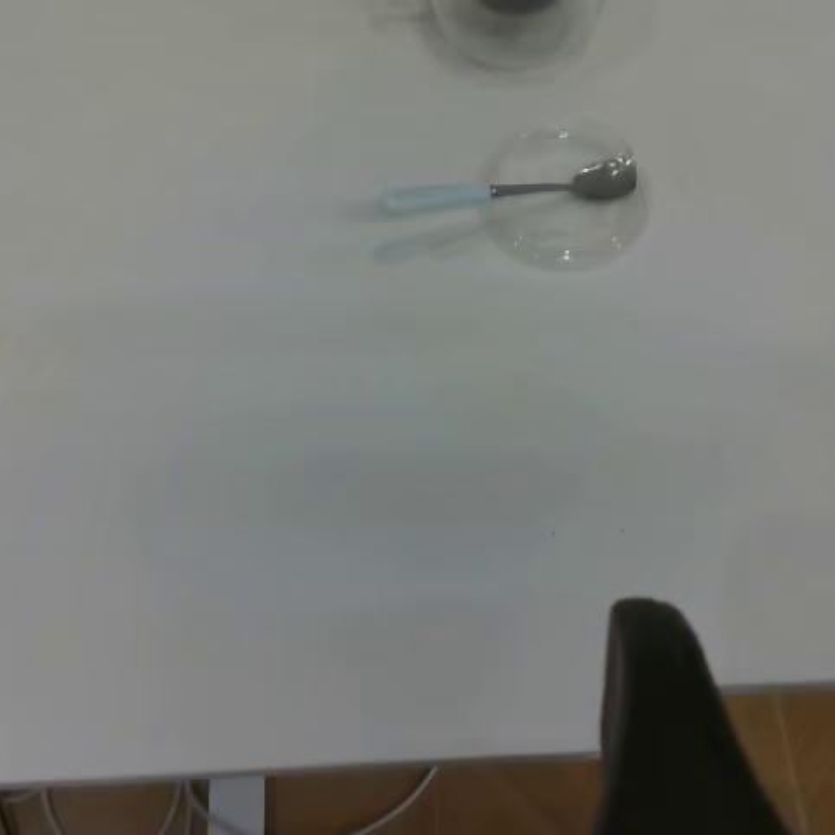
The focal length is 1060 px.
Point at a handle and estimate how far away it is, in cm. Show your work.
Location: (425, 199)
Edge pixels: (383, 203), (490, 192)
Size in pixels = √((490 - 383)² + (203 - 192)²) = 108 px
Actual size ≈ 5.7 cm
Distance from the camera = focal length · actual size / size in pixels = 1060 · 5.7 / 108 = 55.9 cm
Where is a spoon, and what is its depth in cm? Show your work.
Location: (611, 178)
Edge pixels: (387, 211), (637, 175)
Size in pixels = √((637 - 387)² + (211 - 175)²) = 253 px
Actual size ≈ 13.3 cm
Distance from the camera = focal length · actual size / size in pixels = 1060 · 13.3 / 253 = 55.7 cm
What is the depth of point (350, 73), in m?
0.60
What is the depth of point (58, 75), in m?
0.60
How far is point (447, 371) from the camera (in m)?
0.52
